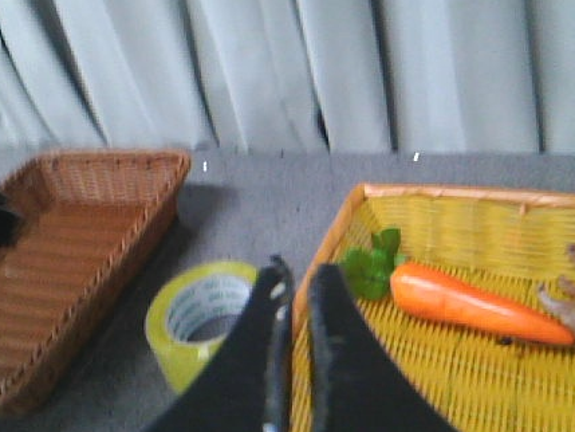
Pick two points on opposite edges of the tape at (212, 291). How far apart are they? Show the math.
Physical span ≈ 11.4 cm
Opposite edges: (160, 367), (224, 260)
Span in the image = √((224 - 160)² + (367 - 260)²) = 125 px
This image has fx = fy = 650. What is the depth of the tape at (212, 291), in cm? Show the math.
Depth = focal length × physical span / span in the image = 650 × 11.4 / 125 = 59.3 cm
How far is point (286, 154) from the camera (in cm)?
81.7
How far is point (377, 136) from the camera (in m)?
0.77
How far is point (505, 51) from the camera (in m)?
0.66
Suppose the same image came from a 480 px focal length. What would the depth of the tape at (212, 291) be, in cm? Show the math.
Depth = focal length × physical span / span in the image = 480 × 11.4 / 125 = 43.8 cm
